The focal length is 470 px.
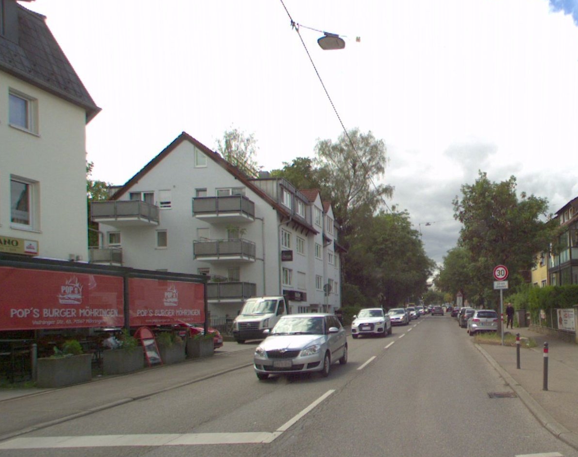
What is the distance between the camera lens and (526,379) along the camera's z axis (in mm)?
8374

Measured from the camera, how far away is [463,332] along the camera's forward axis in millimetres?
25890

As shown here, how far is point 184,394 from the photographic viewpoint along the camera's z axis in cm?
962

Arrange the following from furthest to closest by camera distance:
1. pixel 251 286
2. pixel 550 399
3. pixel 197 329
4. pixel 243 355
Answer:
1. pixel 251 286
2. pixel 197 329
3. pixel 243 355
4. pixel 550 399

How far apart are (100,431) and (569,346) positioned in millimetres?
14486

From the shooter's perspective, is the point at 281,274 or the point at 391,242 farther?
the point at 391,242

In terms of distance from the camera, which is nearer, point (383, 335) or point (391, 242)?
point (383, 335)

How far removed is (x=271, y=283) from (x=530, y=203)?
1834cm

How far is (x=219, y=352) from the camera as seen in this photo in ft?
60.1

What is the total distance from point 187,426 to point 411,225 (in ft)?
189

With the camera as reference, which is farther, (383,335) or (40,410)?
(383,335)

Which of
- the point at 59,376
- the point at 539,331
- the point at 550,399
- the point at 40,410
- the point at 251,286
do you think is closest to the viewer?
the point at 550,399

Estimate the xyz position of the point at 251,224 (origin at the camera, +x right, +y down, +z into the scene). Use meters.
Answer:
(-2.11, -0.13, 33.37)

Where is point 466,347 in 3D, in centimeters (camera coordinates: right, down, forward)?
(650, 430, 1622)

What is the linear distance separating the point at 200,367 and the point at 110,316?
8.82 feet

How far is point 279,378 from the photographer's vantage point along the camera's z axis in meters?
10.9

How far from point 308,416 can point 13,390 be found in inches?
284

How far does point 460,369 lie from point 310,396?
14.9 feet

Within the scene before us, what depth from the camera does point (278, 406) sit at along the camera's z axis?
7557mm

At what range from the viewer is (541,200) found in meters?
19.3

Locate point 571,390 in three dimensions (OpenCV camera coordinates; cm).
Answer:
(484, 273, 696)

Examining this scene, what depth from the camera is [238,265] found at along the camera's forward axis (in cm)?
3320

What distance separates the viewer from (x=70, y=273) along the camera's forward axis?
13.6 metres
